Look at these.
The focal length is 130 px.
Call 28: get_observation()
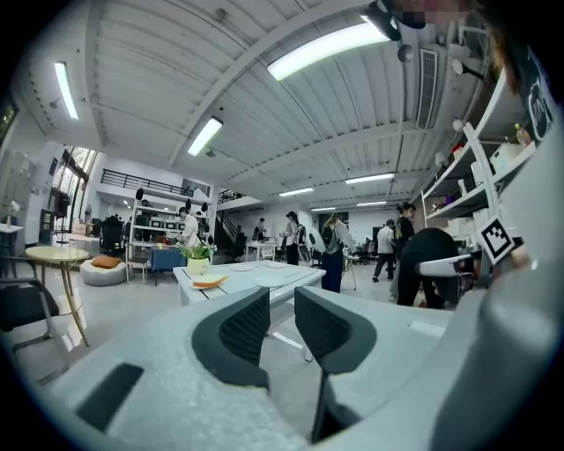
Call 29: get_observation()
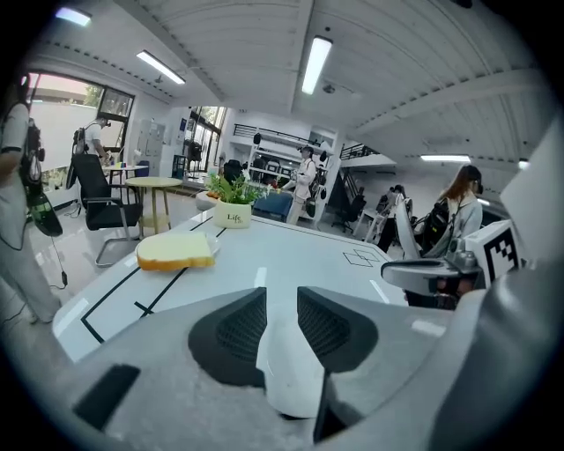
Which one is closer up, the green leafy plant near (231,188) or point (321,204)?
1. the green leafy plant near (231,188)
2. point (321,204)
1.
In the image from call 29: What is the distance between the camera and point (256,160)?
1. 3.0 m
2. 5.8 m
1.
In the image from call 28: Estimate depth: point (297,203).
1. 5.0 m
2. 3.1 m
1.
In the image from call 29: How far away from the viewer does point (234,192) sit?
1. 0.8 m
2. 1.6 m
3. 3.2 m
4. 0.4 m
4.
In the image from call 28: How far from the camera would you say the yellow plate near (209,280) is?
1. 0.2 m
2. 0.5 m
2.
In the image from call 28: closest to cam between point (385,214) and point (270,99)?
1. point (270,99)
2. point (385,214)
1.
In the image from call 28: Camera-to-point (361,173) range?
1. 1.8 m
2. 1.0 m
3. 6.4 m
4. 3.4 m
4.
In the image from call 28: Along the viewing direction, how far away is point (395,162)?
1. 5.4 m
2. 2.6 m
2.
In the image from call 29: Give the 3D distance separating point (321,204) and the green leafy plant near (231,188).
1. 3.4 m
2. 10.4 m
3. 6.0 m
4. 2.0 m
1.
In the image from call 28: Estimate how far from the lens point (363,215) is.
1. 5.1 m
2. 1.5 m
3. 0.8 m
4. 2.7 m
1.
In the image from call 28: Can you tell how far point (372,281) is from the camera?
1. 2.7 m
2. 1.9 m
1.
